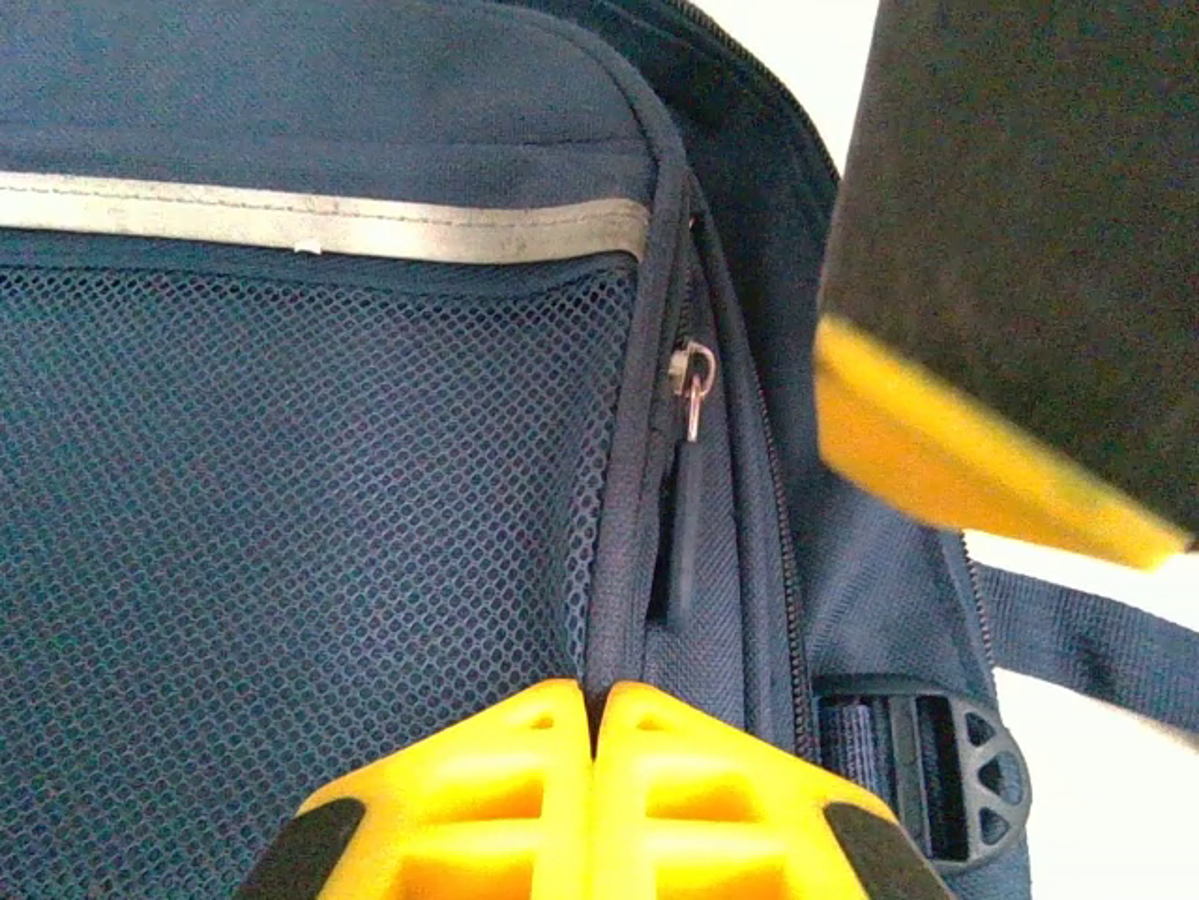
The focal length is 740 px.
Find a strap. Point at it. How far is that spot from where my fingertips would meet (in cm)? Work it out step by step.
Where the fingertips would meet: at (593, 725), depth ≈ 9.4 cm
Strap: at (1093, 645), depth ≈ 17.4 cm
Ahead = object depth − fingertip depth = 17.4 − 9.4 = 8.0 cm
Right of the fingertips ≈ 12.0 cm
Down from the fingertips ≈ 1.1 cm
Straight-line distance = √(ahead² + right² + down²) = √(8.0² + 12.0² + 1.1²) = 14.5 cm
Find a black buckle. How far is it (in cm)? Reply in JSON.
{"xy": [947, 767], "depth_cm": 12.7}
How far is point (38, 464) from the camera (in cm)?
13.1
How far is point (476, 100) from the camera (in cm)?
14.3
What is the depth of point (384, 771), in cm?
6.9
